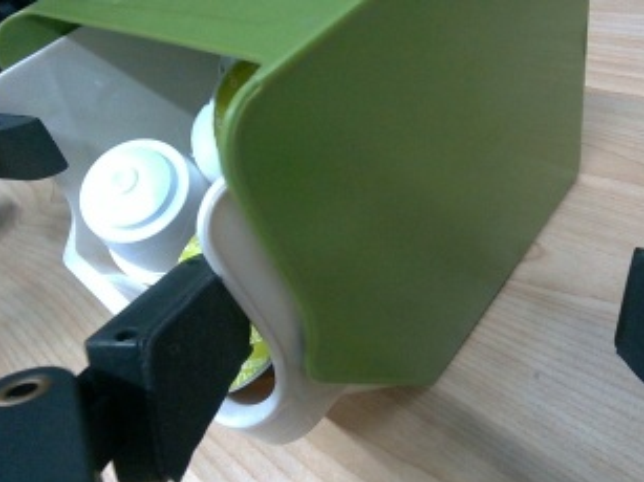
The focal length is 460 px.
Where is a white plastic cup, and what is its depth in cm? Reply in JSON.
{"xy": [141, 191], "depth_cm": 13.6}
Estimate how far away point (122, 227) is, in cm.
13.2
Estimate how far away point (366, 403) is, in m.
0.169
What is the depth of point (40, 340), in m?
0.241
